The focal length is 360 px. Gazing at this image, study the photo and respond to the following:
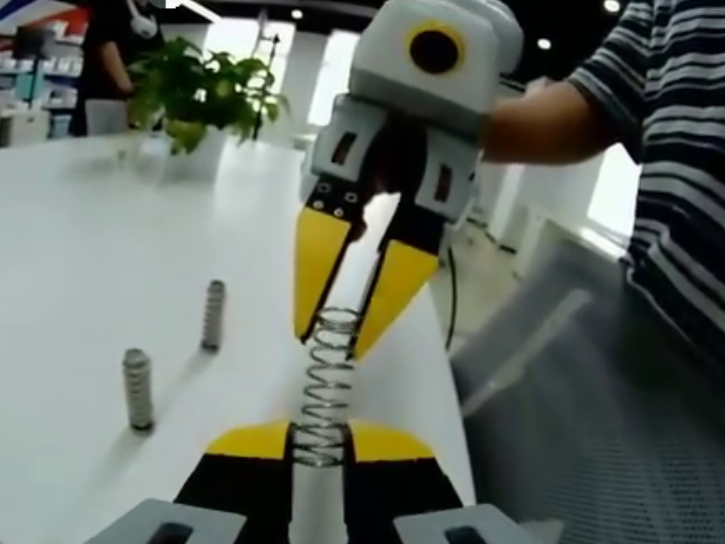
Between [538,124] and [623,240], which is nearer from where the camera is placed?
[538,124]

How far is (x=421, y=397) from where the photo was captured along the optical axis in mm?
276

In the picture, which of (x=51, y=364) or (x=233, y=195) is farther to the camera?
(x=233, y=195)

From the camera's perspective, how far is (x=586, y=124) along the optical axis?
0.985ft

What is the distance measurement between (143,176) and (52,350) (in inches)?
23.52

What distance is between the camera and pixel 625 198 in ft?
9.792

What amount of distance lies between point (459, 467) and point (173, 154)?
29.29 inches

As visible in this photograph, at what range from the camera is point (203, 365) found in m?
0.235

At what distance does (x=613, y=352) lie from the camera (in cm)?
20.8

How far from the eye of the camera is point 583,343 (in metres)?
0.239

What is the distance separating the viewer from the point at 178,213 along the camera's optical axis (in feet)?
1.651

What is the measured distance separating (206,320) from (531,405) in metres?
0.265

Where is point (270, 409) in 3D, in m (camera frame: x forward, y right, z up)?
(0.220, -0.060, -0.093)

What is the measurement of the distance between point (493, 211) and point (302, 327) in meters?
4.920

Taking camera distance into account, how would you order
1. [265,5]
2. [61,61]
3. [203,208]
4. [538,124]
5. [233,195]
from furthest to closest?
[265,5] > [61,61] > [233,195] > [203,208] > [538,124]

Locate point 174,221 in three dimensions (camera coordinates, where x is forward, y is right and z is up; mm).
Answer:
(467, -275, 73)

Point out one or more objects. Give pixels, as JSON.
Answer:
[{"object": "spring", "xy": [329, 377]}]

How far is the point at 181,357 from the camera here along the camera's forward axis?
0.234 m
